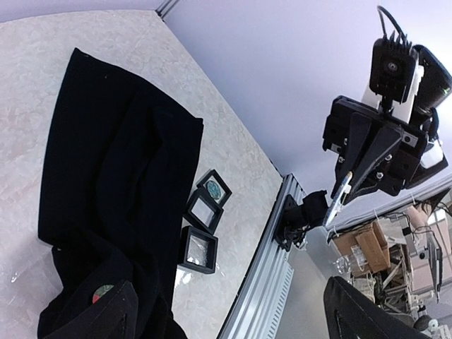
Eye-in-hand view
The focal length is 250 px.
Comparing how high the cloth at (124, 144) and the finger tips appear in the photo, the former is higher.
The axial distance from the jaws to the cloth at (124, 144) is 31 centimeters.
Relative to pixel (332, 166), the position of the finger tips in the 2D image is lower.
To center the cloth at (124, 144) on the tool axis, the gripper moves 17 centimeters to the left and 4 centimeters down.
